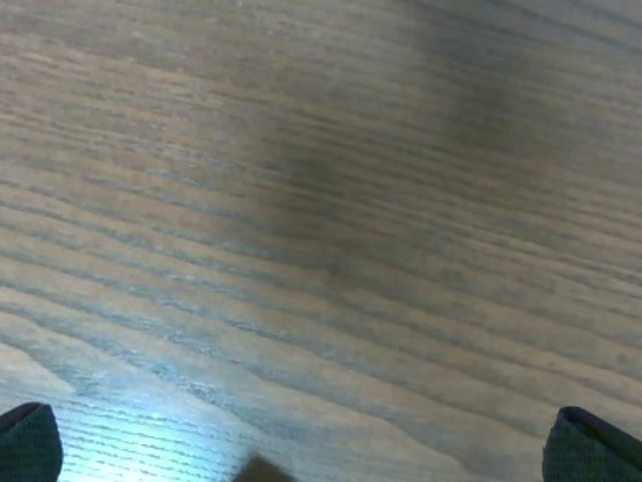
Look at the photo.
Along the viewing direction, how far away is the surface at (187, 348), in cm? approximately 21.8 cm
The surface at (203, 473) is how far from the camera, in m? approximately 0.212 m
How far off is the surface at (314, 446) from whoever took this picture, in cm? approximately 21.7 cm
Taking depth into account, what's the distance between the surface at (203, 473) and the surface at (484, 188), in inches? approximately 6.7 in
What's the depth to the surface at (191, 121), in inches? approximately 9.1 in
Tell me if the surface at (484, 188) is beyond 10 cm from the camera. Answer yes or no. yes
